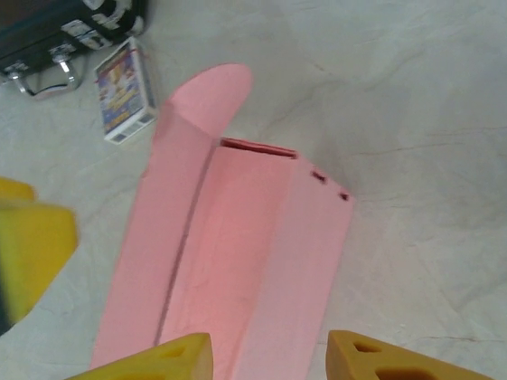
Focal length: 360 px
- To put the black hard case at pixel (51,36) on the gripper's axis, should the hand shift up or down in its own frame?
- up
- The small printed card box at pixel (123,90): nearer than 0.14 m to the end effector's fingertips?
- nope
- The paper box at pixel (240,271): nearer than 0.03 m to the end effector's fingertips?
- nope
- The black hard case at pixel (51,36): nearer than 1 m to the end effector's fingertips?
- yep
